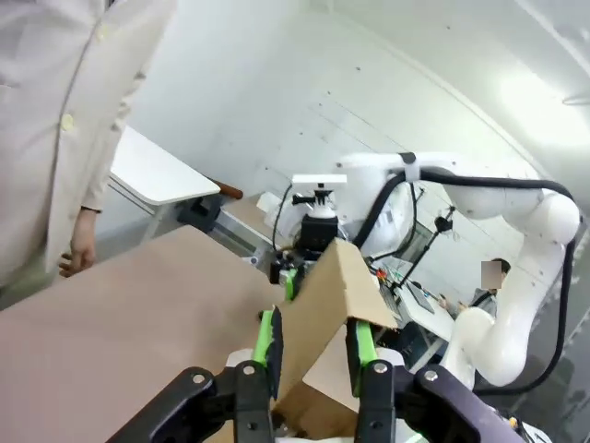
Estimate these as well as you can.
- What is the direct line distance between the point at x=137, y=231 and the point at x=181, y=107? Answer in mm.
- 942 mm.
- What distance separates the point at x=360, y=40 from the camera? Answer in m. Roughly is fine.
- 2.88 m.
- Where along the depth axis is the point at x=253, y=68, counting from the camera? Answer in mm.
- 2790 mm.
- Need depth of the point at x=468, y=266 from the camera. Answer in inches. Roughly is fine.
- 128 in.
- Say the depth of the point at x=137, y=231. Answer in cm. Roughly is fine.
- 226 cm.
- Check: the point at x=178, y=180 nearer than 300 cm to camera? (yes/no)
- Yes.
